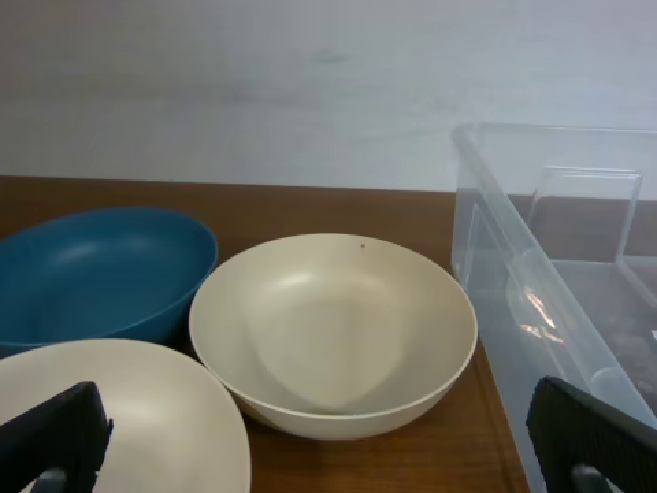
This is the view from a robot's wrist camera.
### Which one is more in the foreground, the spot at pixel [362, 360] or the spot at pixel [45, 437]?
the spot at pixel [45, 437]

